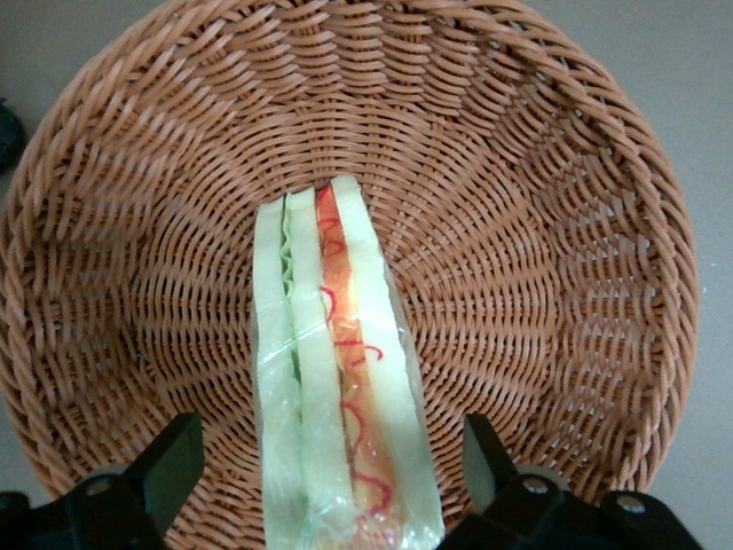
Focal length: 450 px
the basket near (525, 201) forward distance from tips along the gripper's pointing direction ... 6.7 centimetres
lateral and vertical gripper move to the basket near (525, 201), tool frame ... 8.9 centimetres right / 8.1 centimetres up
